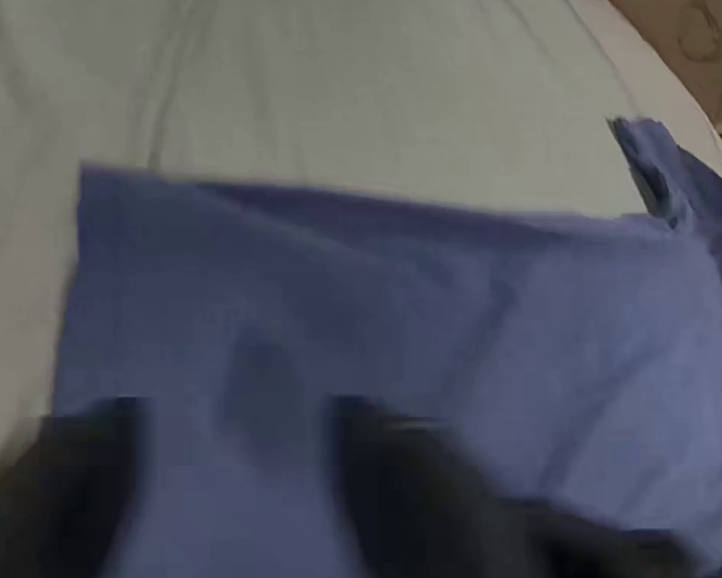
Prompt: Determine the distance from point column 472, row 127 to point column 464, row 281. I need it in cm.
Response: Approximately 12.6 cm

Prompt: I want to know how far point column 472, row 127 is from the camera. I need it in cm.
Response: Approximately 28.5 cm

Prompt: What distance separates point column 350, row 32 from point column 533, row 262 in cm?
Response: Approximately 20.8 cm

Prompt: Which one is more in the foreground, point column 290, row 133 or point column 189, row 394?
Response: Point column 189, row 394

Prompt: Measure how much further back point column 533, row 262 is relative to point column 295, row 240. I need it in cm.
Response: Approximately 6.0 cm

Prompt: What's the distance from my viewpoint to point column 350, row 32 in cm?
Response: Approximately 28.9 cm

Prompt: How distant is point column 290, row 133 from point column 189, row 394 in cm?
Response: Approximately 14.8 cm

